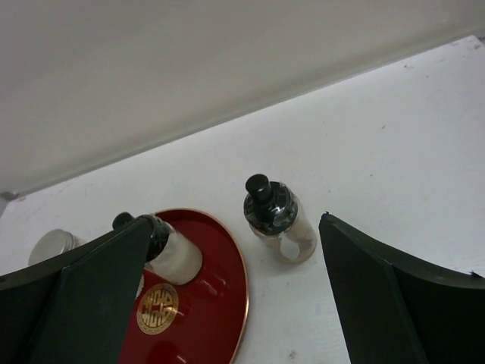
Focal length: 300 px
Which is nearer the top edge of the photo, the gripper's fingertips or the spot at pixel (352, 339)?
The gripper's fingertips.
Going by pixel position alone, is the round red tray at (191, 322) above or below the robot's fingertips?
Below.
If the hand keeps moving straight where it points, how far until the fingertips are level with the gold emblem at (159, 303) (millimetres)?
64 millimetres.
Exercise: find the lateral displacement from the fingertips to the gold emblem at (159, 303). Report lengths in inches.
Left by 4.6 inches.
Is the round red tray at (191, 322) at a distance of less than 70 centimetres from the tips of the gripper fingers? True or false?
True.
